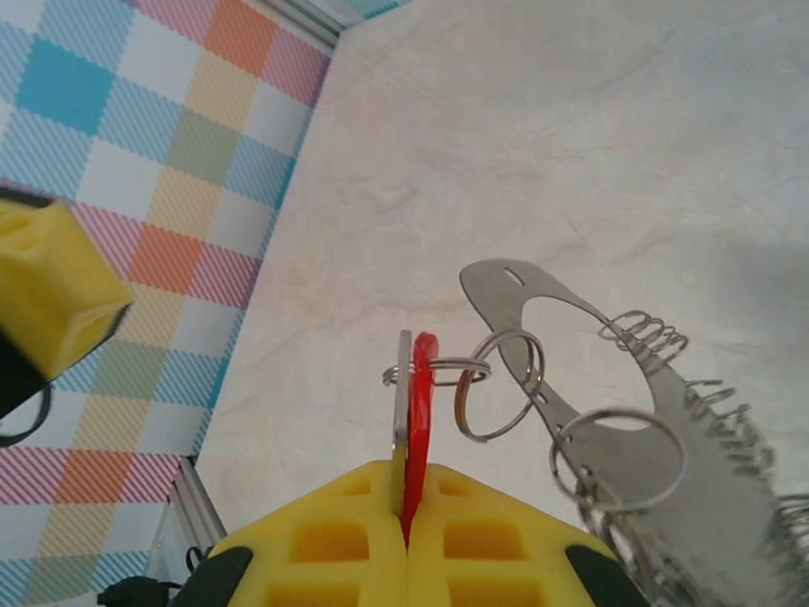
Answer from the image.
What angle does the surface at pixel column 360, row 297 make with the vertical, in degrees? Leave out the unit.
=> 90
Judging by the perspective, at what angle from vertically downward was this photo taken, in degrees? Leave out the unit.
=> 52
